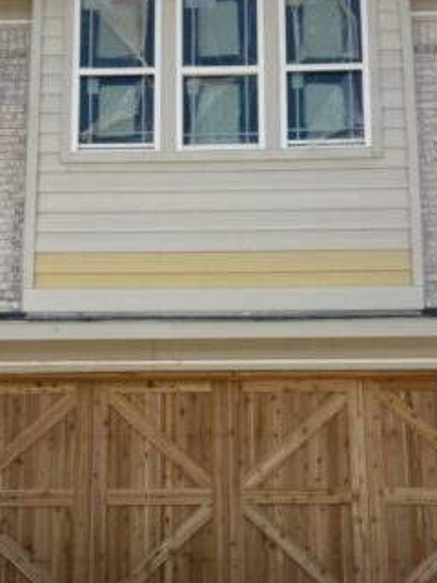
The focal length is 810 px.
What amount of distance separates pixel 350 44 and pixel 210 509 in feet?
16.8

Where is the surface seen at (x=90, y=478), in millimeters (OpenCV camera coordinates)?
(-1302, 1894, 8090)

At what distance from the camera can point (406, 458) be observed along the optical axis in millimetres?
8108

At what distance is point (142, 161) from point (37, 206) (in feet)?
3.95

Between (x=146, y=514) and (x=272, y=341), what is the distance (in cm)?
215

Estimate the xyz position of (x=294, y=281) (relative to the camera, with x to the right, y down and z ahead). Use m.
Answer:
(0.77, -0.09, 8.29)

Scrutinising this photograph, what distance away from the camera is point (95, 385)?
8328 millimetres

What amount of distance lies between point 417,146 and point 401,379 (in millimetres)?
2453

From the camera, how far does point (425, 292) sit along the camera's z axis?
8.31 metres

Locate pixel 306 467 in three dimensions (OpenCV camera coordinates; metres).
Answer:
(0.89, 1.78, 8.10)

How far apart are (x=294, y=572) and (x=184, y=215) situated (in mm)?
3781

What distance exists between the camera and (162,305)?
8.23 meters

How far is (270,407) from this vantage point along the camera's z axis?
8260 mm

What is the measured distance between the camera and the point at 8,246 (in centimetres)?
853

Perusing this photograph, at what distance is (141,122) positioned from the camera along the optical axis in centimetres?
876

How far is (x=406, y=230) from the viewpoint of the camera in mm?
8427

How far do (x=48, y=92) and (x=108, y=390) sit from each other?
3255 mm

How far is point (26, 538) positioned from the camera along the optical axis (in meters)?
8.01
